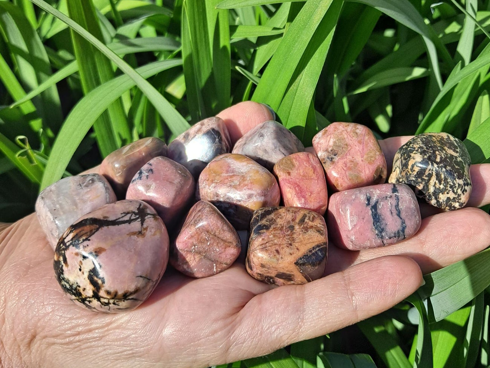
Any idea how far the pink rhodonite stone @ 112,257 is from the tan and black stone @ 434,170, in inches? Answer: 4.5 in
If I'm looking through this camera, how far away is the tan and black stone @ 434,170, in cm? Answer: 24.4 cm
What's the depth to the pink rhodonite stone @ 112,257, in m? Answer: 0.218 m
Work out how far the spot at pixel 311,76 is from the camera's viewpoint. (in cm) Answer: 25.9 cm
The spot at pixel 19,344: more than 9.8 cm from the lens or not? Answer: yes
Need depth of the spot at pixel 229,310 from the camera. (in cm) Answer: 21.7 cm
